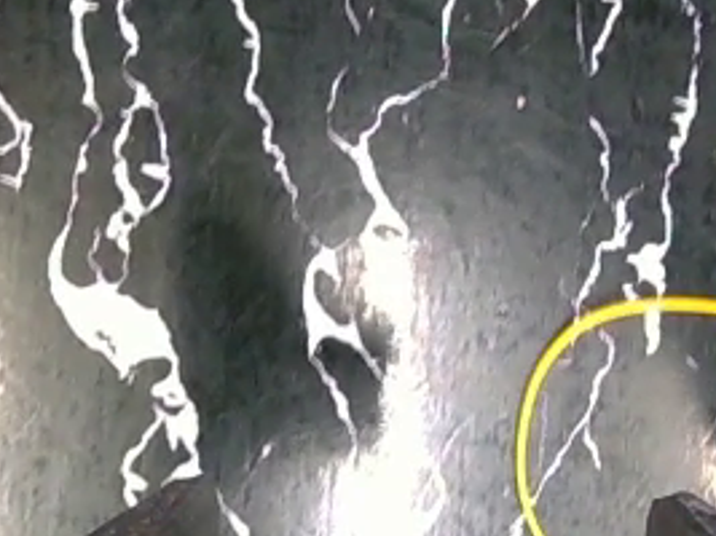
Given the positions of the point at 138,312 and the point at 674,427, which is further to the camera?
the point at 674,427

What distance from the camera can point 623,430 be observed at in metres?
0.256

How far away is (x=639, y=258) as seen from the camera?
0.254 m

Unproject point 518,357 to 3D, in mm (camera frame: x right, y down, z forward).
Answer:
(39, 22, 250)

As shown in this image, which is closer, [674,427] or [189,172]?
[189,172]

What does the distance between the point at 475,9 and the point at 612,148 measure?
4.6cm

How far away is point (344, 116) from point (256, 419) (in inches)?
2.81

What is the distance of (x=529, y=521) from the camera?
25.4 centimetres

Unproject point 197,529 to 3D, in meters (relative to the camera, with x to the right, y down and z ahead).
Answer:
(-0.021, 0.034, 0.135)

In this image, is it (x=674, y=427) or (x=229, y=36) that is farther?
(x=674, y=427)

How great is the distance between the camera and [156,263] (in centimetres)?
23.6

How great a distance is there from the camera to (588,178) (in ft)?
0.823

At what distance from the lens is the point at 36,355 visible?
0.233m

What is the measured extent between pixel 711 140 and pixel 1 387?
175mm

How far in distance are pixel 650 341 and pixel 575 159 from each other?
0.161 ft

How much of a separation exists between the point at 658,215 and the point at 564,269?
0.028 m

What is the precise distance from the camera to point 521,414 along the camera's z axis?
251 millimetres

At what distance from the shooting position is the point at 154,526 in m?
0.121

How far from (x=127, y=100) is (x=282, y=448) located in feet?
0.275

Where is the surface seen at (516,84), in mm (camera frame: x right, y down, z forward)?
(37, -42, 247)

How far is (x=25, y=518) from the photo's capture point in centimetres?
23.4
